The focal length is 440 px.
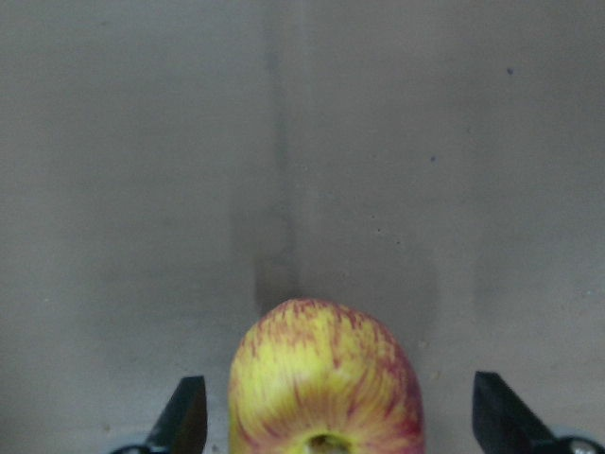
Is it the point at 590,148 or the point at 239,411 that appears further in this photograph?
the point at 590,148

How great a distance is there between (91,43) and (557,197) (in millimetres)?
204

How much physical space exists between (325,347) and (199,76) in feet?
0.399

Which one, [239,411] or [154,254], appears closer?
[239,411]

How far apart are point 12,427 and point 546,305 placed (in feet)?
0.772

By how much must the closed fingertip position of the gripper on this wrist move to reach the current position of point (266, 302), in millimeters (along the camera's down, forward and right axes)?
(-27, 25, -28)

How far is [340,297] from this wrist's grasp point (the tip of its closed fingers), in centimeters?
3.8

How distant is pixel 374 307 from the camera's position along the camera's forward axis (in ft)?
0.606

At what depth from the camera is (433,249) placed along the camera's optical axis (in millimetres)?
183

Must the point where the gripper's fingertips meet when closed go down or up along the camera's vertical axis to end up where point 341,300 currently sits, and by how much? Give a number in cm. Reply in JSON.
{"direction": "up", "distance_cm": 2.7}

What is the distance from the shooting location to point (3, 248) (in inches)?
7.33

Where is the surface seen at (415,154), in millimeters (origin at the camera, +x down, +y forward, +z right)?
(-31, 182, 46)

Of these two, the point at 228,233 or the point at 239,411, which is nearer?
the point at 239,411

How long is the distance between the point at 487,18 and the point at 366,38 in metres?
0.050

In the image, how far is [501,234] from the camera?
0.183m

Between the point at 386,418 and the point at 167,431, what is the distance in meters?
0.059

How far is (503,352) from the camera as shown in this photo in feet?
0.607

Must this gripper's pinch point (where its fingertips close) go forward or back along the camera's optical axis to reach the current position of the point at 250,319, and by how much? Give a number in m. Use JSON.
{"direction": "forward", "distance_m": 0.025}

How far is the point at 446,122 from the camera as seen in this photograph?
0.181 metres

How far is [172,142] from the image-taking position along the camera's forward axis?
18.2 cm

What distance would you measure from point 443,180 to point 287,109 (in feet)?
0.233

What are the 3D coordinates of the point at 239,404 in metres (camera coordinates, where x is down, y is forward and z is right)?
(0.051, 0.128, -0.019)

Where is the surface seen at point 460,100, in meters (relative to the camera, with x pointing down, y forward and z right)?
(-0.053, 0.181, 0.065)

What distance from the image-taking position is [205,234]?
18.4cm

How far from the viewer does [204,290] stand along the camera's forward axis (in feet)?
0.607
